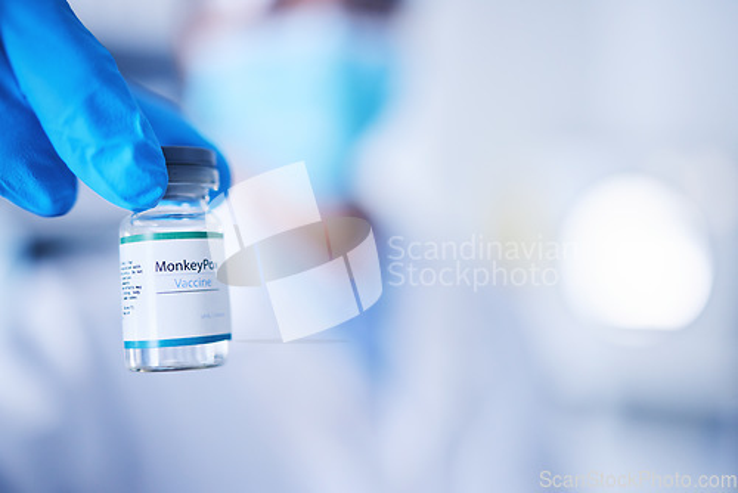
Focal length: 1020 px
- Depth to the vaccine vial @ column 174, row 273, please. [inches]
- The vaccine vial @ column 174, row 273 sits 8.4 inches from the camera.
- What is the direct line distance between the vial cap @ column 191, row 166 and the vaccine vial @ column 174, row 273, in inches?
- The 3D distance between the vial cap @ column 191, row 166 and the vaccine vial @ column 174, row 273 comes to 0.9 inches.
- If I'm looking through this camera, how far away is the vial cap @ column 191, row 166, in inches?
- Relative to the camera, the vial cap @ column 191, row 166 sits at a depth of 8.6 inches.
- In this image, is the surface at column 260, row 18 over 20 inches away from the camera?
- no
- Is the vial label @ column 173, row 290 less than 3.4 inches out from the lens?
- no
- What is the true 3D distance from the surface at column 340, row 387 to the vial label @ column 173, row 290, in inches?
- The segment joining the surface at column 340, row 387 and the vial label @ column 173, row 290 has a length of 1.9 inches.
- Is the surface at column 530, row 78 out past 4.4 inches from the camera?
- yes
